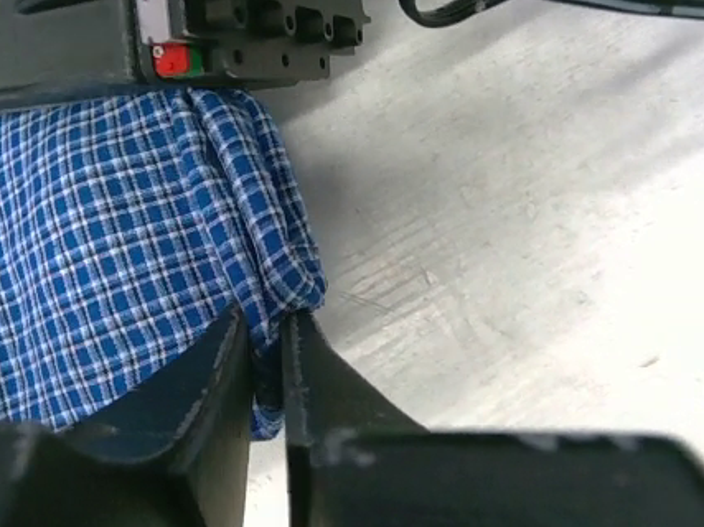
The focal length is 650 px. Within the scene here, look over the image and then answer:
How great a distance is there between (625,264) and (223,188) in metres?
0.144

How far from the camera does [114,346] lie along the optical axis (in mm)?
151

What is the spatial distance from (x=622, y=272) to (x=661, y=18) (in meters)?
0.083

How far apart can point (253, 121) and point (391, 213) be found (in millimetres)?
70

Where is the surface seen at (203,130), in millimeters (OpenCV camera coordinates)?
(-36, -32, 152)

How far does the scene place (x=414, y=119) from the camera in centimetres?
21.0

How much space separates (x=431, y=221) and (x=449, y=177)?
16mm

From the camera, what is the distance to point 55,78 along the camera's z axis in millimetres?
144

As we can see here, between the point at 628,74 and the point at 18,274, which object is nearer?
the point at 18,274

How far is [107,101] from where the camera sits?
0.512ft

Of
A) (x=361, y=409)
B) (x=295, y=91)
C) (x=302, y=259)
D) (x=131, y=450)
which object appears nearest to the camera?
(x=131, y=450)

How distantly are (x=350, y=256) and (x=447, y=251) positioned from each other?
0.032 metres

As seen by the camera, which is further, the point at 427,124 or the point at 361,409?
the point at 427,124

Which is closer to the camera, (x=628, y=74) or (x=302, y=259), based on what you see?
(x=302, y=259)

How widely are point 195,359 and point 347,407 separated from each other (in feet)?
0.098

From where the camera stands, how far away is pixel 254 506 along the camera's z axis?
9.03 inches

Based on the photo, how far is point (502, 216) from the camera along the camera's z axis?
0.218 meters

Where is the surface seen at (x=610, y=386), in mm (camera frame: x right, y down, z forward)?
(89, 42, 233)

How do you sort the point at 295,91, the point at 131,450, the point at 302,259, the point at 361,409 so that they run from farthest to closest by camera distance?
the point at 295,91 → the point at 302,259 → the point at 361,409 → the point at 131,450

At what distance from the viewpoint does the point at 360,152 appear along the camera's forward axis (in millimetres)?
210

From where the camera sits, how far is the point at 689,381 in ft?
0.770

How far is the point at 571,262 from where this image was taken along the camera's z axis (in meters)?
0.223

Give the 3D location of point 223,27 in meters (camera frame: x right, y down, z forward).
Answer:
(-0.026, -0.047, 0.125)
